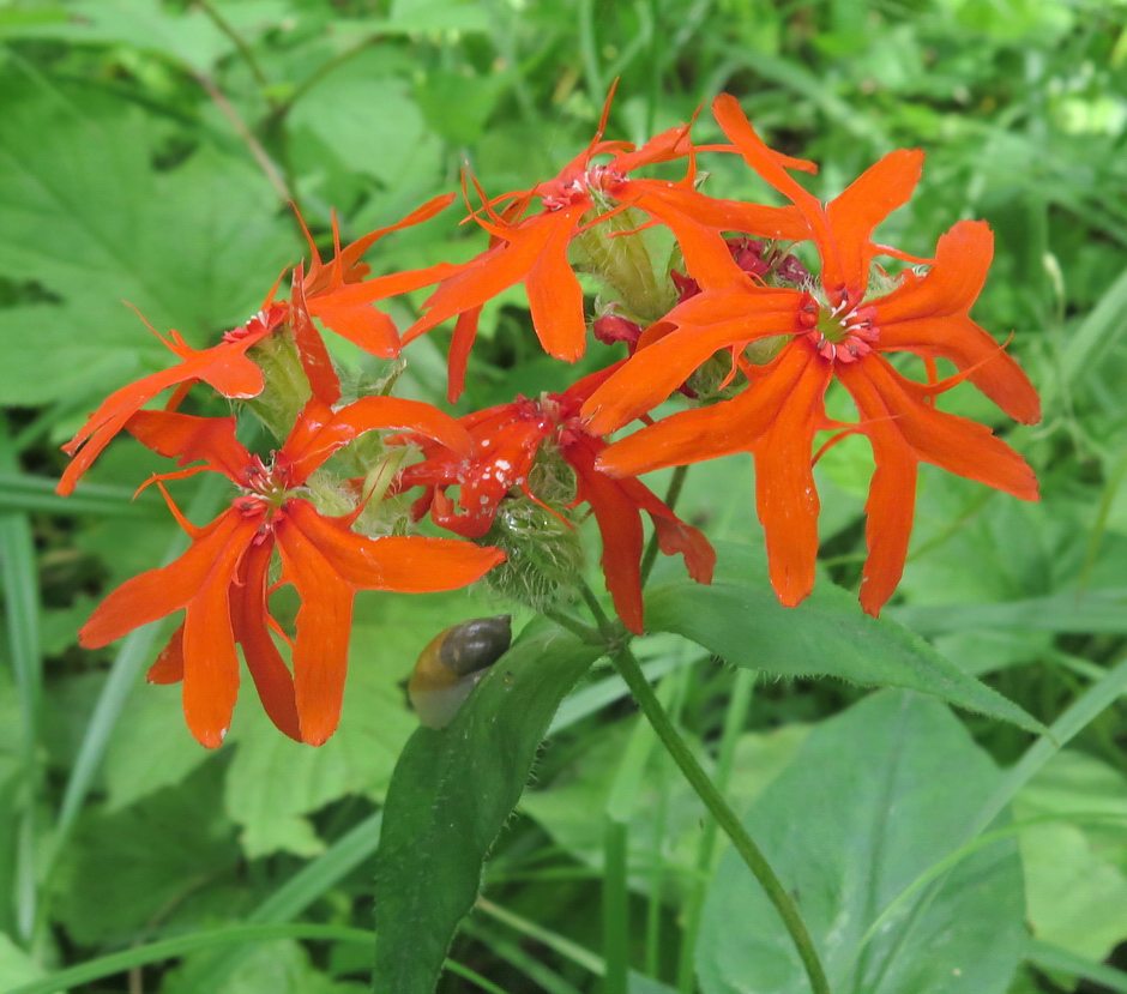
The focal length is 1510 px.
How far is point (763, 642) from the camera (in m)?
0.176
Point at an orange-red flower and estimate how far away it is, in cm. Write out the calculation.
Position in the image: (824, 357)
Endpoints: (615, 473), (989, 260)
Size in pixels = sqrt((989 - 615)^2 + (473 - 260)^2) = 430 px
Actual size: about 4.6 cm
Depth = focal length * actual size / size in pixels = 1510 * 4.6 / 430 = 16.2 cm
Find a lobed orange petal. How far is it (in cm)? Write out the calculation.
Position in the image: (793, 482)
Endpoints: (783, 604), (802, 343)
Size in pixels = sqrt((802 - 783)^2 + (604 - 343)^2) = 262 px
Actual size: about 2.7 cm
Depth = focal length * actual size / size in pixels = 1510 * 2.7 / 262 = 15.6 cm
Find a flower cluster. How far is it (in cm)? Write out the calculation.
Position in the image: (562, 441)
Endpoints: (95, 614), (987, 269)
Size in pixels = sqrt((987 - 95)^2 + (614 - 269)^2) = 956 px
Actual size: about 10.8 cm
Depth = focal length * actual size / size in pixels = 1510 * 10.8 / 956 = 17.1 cm
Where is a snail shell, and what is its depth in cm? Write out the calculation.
Position in the image: (456, 666)
Endpoints: (416, 711), (501, 614)
Size in pixels = sqrt((501 - 416)^2 + (711 - 614)^2) = 129 px
Actual size: about 1.6 cm
Depth = focal length * actual size / size in pixels = 1510 * 1.6 / 129 = 18.7 cm
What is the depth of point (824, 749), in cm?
23.8
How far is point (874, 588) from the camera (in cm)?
15.7
